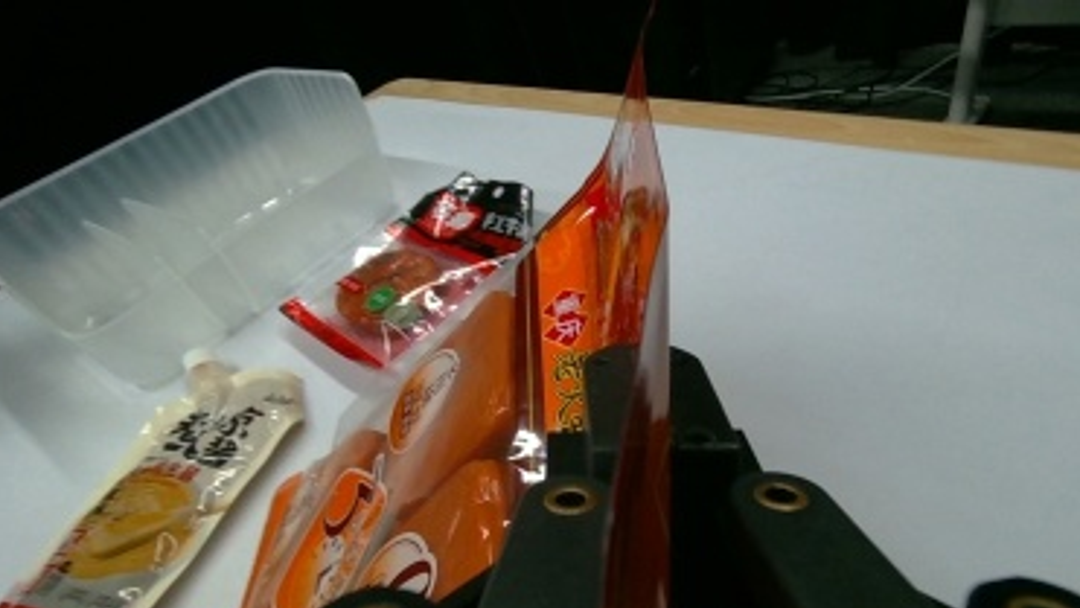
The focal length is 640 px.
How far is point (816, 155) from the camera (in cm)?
39.2
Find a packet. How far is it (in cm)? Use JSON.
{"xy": [458, 237], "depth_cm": 38.9}
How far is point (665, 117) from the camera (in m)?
0.50
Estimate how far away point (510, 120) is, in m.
0.54
